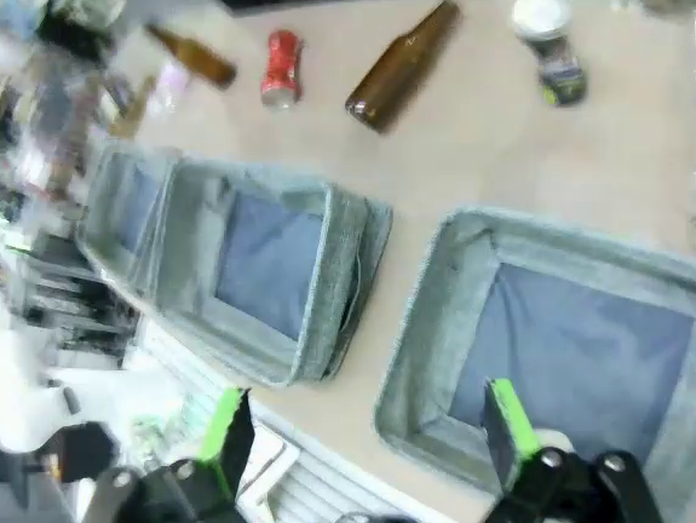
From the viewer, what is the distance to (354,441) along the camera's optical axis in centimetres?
46.5

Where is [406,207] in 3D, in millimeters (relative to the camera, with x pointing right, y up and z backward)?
(65, 61, -487)

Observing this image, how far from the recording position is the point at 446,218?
0.361m

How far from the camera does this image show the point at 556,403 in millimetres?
352

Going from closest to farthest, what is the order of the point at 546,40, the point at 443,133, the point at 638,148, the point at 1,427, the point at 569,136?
1. the point at 546,40
2. the point at 638,148
3. the point at 569,136
4. the point at 443,133
5. the point at 1,427

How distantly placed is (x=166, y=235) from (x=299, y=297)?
0.218m

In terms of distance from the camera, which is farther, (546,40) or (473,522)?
(473,522)

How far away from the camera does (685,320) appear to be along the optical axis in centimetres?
29.5

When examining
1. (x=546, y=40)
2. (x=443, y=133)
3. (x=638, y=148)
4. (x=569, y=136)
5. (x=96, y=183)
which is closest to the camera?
(x=546, y=40)

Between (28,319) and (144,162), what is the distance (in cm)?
166.4

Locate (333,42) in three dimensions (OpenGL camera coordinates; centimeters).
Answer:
(-2.4, 33.2, -60.8)

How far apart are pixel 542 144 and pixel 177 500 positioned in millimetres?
442

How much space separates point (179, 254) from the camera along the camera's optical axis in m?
0.609

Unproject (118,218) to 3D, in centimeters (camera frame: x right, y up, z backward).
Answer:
(-49.6, 9.4, -85.2)

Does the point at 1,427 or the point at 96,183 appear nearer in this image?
the point at 1,427

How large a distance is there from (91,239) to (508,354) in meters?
0.838

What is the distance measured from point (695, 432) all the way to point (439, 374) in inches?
9.93

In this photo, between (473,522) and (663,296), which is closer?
(663,296)

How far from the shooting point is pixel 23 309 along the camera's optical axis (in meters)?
1.794

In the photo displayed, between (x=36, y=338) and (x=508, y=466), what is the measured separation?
2445 millimetres

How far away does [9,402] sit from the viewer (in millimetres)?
569

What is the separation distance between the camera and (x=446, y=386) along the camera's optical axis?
412 mm

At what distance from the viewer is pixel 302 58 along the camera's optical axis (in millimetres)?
639
